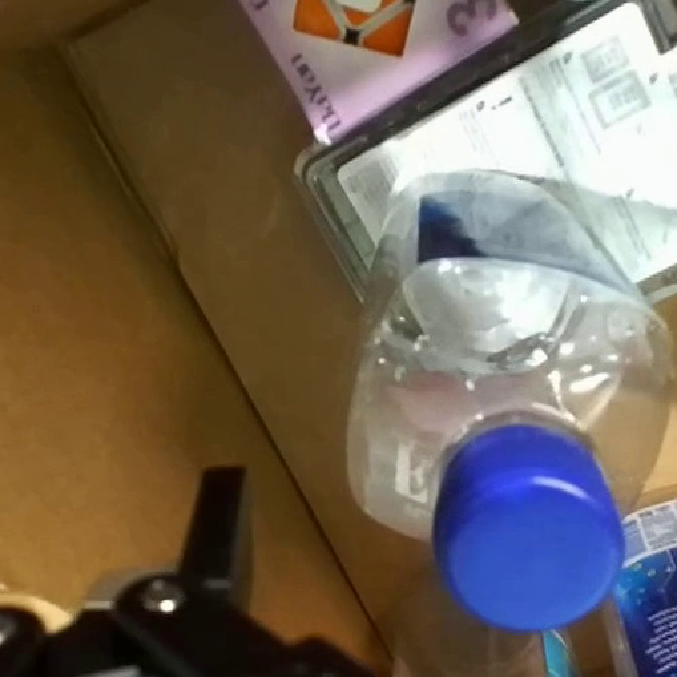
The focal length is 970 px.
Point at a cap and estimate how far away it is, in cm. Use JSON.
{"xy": [524, 511], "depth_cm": 15.1}
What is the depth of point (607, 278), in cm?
20.1
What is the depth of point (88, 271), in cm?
29.3
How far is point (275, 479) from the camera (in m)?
0.37
